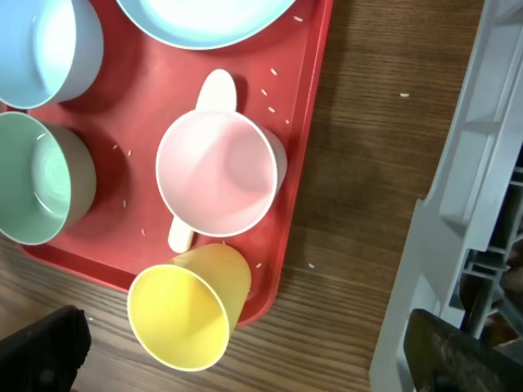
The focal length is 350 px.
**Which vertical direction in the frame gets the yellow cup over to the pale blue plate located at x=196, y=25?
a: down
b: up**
b

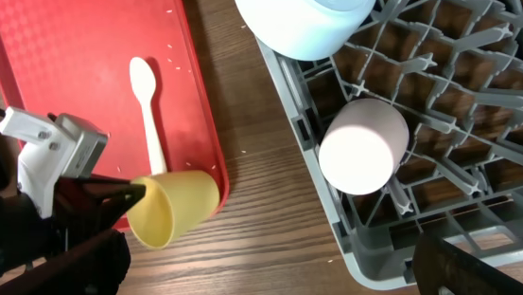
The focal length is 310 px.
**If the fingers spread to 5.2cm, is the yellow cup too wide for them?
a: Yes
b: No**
a

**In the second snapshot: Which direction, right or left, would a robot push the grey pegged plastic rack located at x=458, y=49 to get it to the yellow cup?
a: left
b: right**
a

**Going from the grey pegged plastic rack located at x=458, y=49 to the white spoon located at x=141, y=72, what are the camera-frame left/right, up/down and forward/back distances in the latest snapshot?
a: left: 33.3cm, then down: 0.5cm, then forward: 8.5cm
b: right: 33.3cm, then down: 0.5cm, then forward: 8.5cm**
a

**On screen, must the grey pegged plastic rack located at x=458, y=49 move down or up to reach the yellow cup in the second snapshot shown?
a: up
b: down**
b

